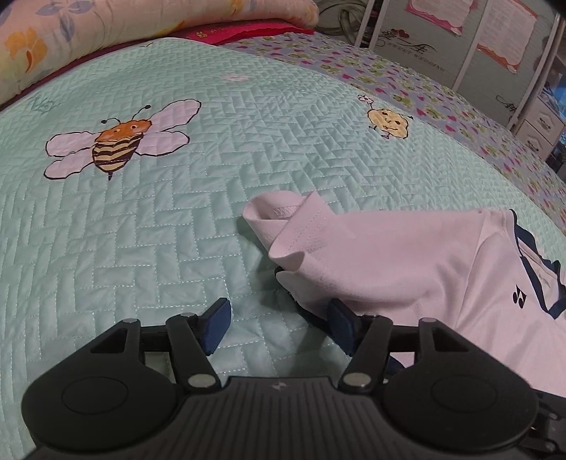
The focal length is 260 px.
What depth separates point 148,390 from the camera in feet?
0.17

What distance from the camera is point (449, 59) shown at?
125.3 centimetres

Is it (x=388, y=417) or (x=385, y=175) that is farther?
(x=385, y=175)

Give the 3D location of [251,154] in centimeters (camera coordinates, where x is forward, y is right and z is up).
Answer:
(24.7, -2.7, 8.4)

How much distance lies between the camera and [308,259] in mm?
142

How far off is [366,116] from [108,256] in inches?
15.23

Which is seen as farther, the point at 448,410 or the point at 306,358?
the point at 306,358

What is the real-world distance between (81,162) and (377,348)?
11.09 inches

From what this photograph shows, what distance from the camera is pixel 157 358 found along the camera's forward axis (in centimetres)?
12.1

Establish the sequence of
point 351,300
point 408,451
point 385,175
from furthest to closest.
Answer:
point 385,175, point 351,300, point 408,451

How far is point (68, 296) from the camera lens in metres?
0.13

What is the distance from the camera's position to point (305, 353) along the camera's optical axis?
0.15 m

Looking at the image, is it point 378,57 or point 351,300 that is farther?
point 378,57

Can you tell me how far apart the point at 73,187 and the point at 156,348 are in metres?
0.19

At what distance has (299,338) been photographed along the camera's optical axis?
6.07 inches

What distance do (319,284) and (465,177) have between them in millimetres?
355

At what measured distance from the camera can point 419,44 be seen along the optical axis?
1.29 metres

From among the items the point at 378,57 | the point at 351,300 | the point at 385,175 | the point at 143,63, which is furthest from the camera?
the point at 378,57

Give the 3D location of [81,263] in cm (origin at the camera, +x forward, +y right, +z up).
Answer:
(14.9, -13.9, -1.6)

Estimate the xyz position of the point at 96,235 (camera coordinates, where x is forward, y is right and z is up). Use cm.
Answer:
(16.4, -13.6, 0.4)

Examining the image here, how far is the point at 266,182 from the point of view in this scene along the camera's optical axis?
0.749 feet

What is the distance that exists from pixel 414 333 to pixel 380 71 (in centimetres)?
84.6

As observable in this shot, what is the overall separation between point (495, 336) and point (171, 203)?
0.30 meters
